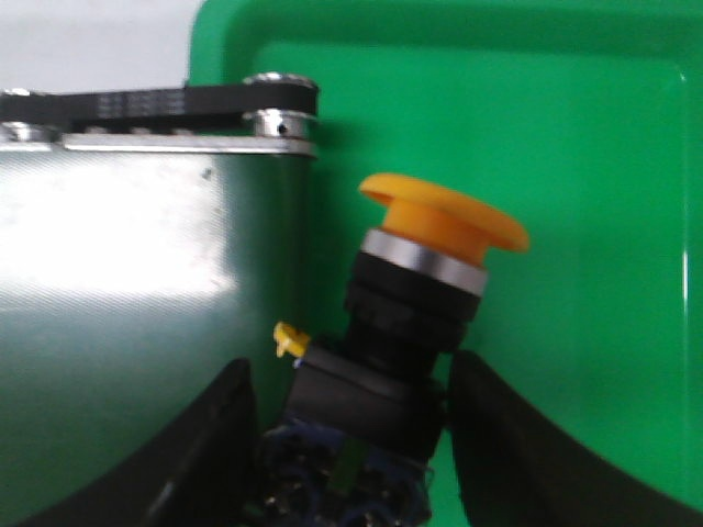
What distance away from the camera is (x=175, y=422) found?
9.0cm

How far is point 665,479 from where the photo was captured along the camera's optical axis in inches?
10.89

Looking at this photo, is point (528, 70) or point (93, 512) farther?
point (528, 70)

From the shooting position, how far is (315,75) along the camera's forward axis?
26.3 centimetres

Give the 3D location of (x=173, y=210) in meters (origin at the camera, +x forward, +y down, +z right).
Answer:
(0.186, -0.014, -0.060)

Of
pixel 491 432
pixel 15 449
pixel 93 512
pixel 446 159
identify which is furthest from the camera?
pixel 446 159

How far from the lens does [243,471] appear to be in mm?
73

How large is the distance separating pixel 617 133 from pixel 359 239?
147mm

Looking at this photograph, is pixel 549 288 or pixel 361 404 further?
pixel 549 288

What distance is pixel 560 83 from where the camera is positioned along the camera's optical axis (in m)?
0.280

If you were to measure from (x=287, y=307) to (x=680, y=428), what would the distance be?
22.3 cm

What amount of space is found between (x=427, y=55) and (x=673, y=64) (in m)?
0.131

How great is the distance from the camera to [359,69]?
10.49 inches

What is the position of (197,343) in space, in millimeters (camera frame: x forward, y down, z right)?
(186, 32, -52)

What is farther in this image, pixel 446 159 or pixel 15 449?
pixel 446 159

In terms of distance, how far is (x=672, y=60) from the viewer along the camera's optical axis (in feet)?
0.930

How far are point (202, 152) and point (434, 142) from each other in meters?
0.126

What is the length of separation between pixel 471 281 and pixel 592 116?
0.696 ft

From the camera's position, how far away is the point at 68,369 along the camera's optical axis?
0.592ft

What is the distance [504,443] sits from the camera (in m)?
0.085

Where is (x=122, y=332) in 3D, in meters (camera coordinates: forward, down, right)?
(0.183, 0.027, -0.076)

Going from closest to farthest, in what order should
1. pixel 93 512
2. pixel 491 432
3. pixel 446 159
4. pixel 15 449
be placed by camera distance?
pixel 93 512
pixel 491 432
pixel 15 449
pixel 446 159

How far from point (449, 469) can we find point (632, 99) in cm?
27.4
